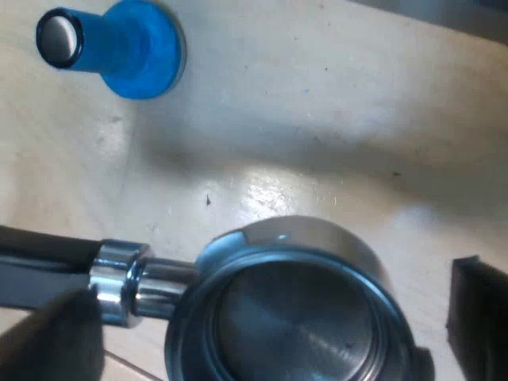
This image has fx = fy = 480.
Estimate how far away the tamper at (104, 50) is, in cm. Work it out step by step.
True size ~ 7.4 cm
Edges: (37, 50), (186, 50)
Size in pixels = 186 - 37 = 149 px
Distance from the camera = focal length * true size / size in pixels = 480 * 7.4 / 149 = 23.8 cm
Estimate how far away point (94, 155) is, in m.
0.287
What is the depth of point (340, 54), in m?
0.233
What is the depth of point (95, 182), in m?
0.291
